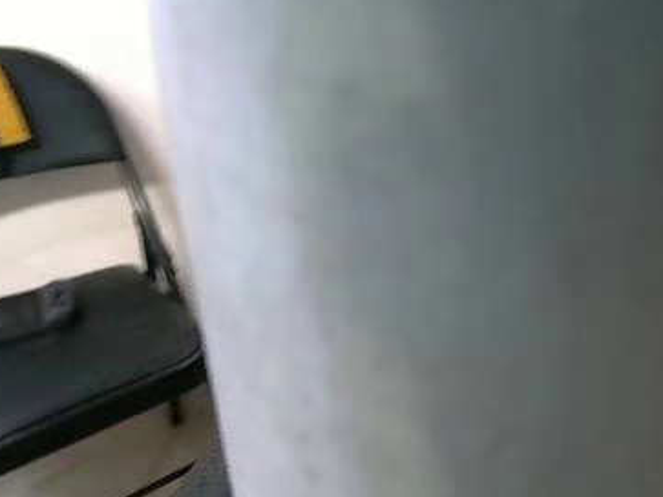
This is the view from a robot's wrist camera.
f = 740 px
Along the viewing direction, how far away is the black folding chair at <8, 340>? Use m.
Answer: About 0.942 m
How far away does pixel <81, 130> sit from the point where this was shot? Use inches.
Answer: About 37.6 in
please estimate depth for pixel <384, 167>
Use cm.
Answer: About 4.4 cm
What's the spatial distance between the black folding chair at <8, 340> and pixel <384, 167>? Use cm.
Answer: About 98.7 cm
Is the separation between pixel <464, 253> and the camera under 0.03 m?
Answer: Nope
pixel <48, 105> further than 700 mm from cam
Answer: Yep
